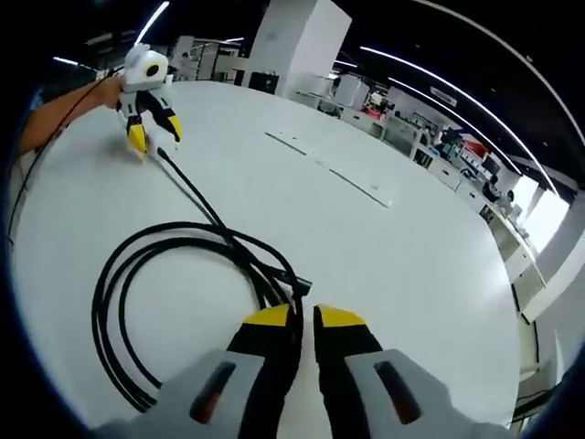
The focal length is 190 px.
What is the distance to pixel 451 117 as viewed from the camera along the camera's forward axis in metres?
4.174

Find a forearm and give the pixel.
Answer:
(64, 105)

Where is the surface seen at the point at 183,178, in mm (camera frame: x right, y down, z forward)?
(-138, -51, 187)

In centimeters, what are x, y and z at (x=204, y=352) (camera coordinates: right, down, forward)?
(-6.1, 8.0, 8.8)

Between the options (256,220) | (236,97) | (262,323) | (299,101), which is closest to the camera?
(262,323)

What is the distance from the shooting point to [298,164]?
310 mm

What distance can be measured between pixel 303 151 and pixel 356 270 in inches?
10.34

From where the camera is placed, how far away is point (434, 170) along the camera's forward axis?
65.49 inches

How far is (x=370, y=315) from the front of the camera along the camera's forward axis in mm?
144

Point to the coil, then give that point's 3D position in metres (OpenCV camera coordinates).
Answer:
(174,274), at (-0.097, 0.039, 0.118)

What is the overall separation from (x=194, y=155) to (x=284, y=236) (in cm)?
19.3

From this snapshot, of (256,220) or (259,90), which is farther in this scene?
(259,90)

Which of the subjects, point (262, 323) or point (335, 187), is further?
point (335, 187)

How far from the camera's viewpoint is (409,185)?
43.4cm

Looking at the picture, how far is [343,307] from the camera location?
14.4 centimetres

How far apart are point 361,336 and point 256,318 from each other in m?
0.054

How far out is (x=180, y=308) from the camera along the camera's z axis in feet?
0.337

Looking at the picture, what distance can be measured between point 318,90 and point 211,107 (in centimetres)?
236.4

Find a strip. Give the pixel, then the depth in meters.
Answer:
[338, 171], 0.336 meters

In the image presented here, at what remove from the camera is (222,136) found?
0.317m
